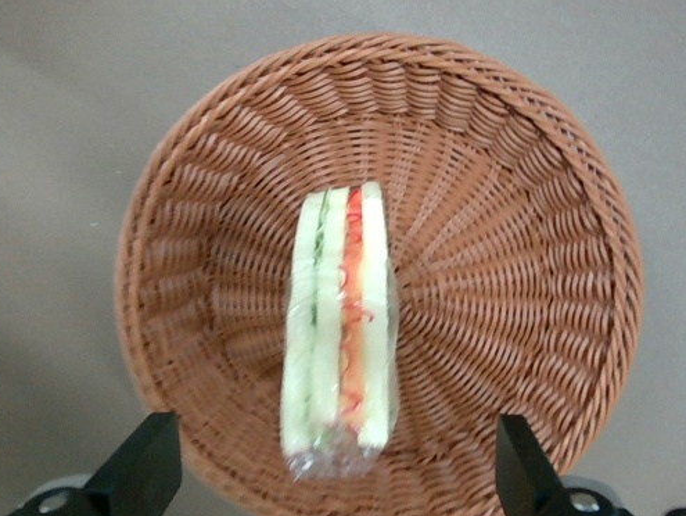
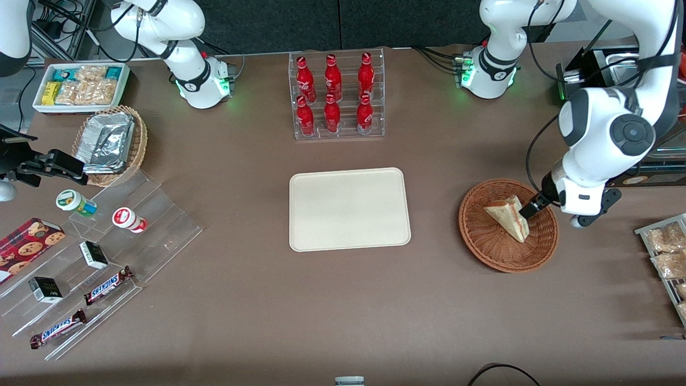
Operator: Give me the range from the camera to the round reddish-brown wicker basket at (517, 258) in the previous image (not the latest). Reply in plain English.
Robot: Around 324 mm.
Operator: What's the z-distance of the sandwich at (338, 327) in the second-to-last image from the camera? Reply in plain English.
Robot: The camera is 256 mm from the sandwich at (338, 327) in the second-to-last image.
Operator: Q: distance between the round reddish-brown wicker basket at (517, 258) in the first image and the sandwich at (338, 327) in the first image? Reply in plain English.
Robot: Somewhere around 133 mm.
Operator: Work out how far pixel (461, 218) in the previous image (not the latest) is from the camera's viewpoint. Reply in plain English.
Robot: Pixel (461, 218) in the previous image (not the latest) sits about 323 mm away.
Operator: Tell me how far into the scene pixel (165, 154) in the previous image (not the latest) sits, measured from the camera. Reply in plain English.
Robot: The camera is 297 mm from pixel (165, 154) in the previous image (not the latest).
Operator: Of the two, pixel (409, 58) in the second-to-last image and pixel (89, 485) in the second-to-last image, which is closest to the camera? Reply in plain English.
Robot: That would be pixel (89, 485) in the second-to-last image.
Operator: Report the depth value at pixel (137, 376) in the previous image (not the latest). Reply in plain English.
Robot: Pixel (137, 376) in the previous image (not the latest) sits about 318 mm away.
